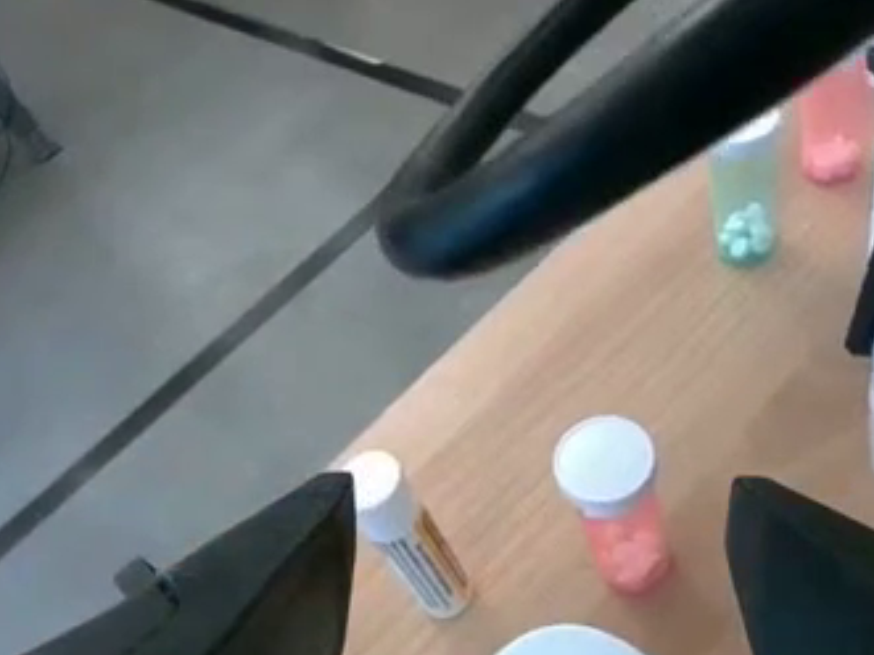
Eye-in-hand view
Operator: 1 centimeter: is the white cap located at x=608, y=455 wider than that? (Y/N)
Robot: Y
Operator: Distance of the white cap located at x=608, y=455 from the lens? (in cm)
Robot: 22.2 centimeters
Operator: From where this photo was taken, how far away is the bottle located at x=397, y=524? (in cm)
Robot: 22.9 centimeters
